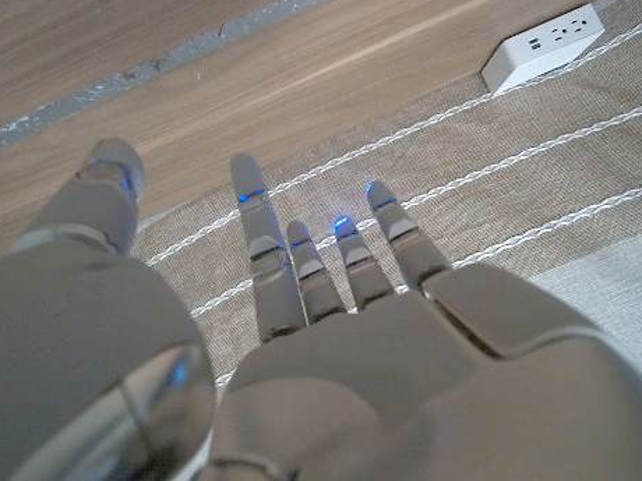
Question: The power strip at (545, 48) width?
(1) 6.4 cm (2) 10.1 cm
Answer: 1

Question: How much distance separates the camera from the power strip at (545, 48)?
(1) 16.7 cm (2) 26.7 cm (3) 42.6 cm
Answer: 3

